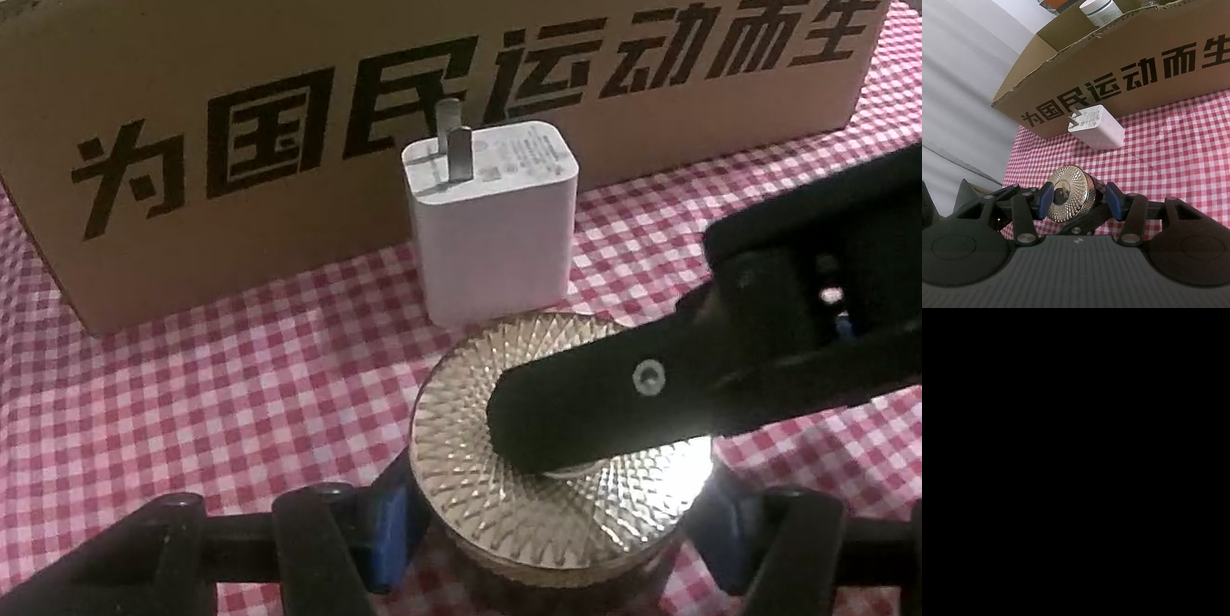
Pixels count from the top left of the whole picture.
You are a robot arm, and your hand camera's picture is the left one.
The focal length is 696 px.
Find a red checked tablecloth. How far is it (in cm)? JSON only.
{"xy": [86, 367], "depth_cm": 18.4}
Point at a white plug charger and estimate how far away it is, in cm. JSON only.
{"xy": [491, 228], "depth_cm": 17.9}
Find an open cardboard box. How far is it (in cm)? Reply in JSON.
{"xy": [458, 68], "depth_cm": 18.4}
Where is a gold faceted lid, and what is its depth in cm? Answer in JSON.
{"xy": [477, 406], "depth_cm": 13.0}
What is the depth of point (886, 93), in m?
0.317
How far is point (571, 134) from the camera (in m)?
0.221
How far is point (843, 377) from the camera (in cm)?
6.3
